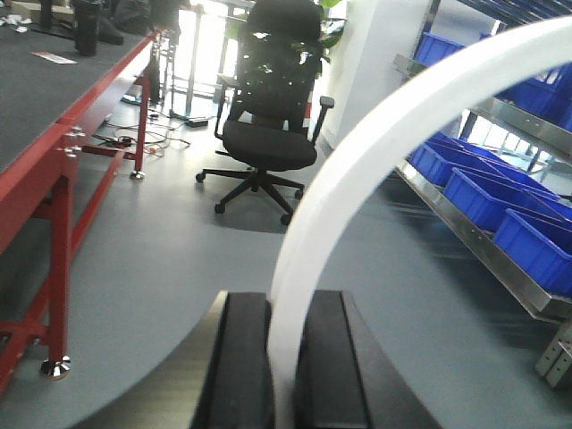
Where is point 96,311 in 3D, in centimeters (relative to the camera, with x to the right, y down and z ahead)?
(-63.3, 41.1, 157.4)

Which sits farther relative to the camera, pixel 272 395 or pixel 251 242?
pixel 251 242

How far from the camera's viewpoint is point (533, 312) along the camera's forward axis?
1.602m

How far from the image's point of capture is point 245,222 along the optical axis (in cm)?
231.4

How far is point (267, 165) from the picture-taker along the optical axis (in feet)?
7.409

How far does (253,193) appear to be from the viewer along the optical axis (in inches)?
103.73

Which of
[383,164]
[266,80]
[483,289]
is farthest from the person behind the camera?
[266,80]

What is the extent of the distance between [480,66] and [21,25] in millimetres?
2066

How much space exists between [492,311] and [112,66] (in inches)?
75.24

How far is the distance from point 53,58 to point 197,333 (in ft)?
5.297

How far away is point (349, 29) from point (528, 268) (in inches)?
87.70

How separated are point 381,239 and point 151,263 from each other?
1260 mm

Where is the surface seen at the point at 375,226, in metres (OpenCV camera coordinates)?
(0.578, 0.188, 2.604)

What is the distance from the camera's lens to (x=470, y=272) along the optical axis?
2368 mm

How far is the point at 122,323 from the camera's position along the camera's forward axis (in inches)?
61.06

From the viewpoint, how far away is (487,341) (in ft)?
6.122

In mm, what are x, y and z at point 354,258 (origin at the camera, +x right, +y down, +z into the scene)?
(389, 323, 2239)

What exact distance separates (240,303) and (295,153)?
2.202m

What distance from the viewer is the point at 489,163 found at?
8.723ft

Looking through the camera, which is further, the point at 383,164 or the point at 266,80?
the point at 266,80

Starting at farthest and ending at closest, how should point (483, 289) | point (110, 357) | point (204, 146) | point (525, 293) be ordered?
point (204, 146)
point (483, 289)
point (525, 293)
point (110, 357)

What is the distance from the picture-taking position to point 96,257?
5.997ft

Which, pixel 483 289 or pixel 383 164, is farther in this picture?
pixel 483 289
